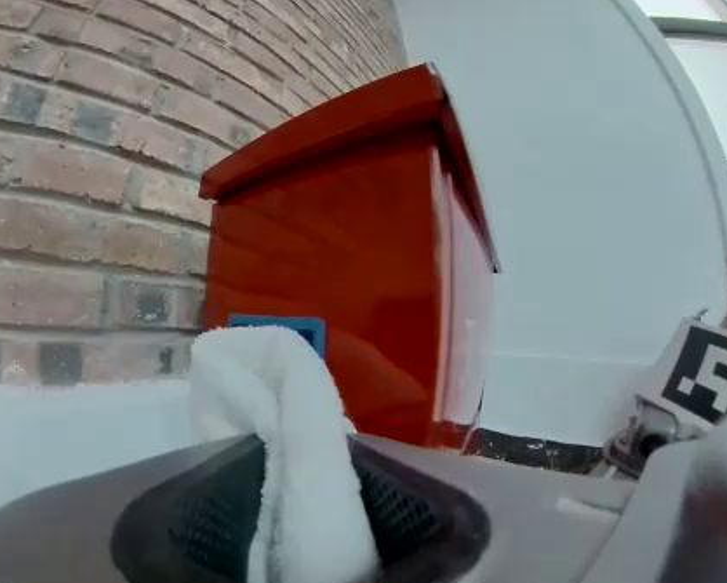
Give me the depth of pixel (x=192, y=147). Give it in centimetres. No need to be exact. Tell me briefly.
Roughly 25 centimeters.
Give me the depth of pixel (x=496, y=300). Give it in centimetres. No need to be exact. Tell me briefly.
Roughly 87 centimeters.
Give me the depth of pixel (x=345, y=176). Give it in centimetres. No need to be exact. Tell me briefly.
Roughly 12 centimeters.
Give me the depth of pixel (x=531, y=213). Give it in centimetres. No need to be exact. Tell me briefly.
Roughly 86 centimeters.
Give me the depth of pixel (x=432, y=345). Give it in centimetres. No need to be exact. Tell me briefly.
Roughly 10 centimeters.
Give me the depth of pixel (x=54, y=390). Give it in centimetres. No need to be exact. Tell me briefly.
Roughly 12 centimeters.
